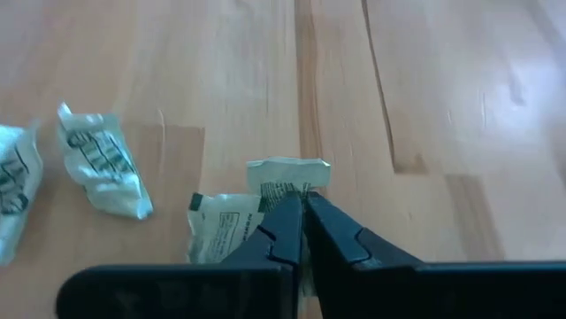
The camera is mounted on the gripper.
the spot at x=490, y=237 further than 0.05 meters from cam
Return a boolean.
True
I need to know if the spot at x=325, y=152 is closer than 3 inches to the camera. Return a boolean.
False
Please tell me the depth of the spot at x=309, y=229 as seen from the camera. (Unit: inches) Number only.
3.7
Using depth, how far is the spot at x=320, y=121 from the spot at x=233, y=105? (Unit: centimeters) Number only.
4.3
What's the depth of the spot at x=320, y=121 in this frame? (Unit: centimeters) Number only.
14.0
